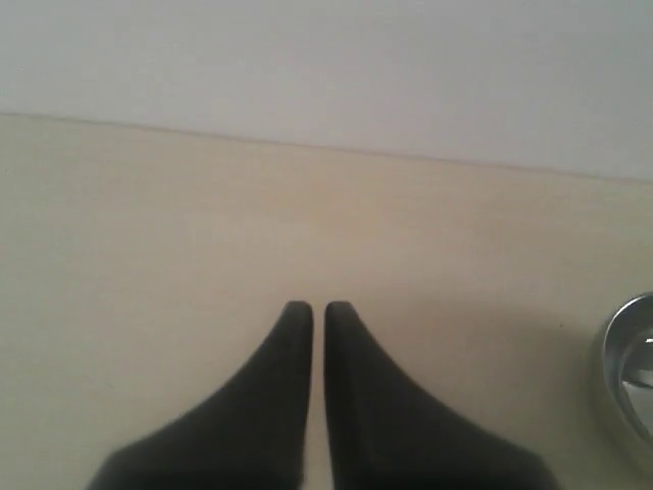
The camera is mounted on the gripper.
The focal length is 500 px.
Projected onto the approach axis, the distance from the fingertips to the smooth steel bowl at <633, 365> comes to 19.5 centimeters.
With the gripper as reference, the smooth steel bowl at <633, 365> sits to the right.
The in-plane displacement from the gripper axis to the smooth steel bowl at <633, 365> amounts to 21.3 centimeters to the right and 14.6 centimeters down.
